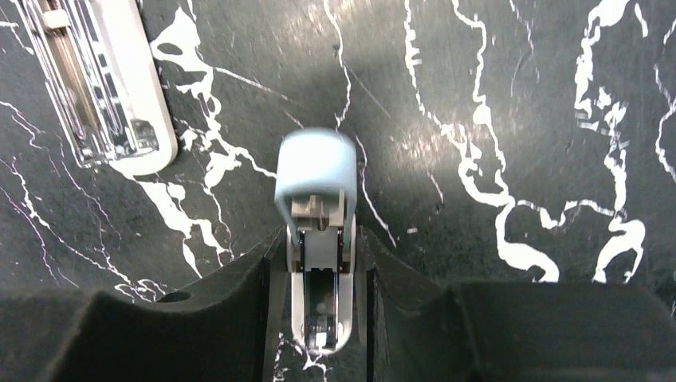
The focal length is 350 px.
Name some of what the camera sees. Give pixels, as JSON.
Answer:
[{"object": "shorter light blue stapler", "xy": [314, 172]}]

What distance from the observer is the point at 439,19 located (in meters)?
0.128

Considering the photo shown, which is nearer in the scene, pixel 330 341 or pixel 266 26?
pixel 266 26

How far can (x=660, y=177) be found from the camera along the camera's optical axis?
0.481ft

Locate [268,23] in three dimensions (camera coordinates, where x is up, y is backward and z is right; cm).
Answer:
(6.5, -13.0, -2.7)

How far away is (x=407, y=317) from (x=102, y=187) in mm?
159

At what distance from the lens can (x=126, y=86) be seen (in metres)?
0.124

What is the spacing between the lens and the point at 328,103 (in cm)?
14.0

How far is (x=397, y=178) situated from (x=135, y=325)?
0.398ft

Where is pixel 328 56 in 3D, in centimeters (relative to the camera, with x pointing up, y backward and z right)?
(5.4, -13.4, -0.4)

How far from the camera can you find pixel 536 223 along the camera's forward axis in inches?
6.11

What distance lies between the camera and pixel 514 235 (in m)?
0.158

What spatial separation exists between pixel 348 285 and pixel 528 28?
126 mm

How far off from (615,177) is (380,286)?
0.427 ft

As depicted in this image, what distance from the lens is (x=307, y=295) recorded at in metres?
0.155

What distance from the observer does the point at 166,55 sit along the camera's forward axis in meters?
0.135

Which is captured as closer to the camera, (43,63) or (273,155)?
(43,63)

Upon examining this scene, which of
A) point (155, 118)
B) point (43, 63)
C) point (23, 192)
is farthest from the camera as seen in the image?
point (23, 192)
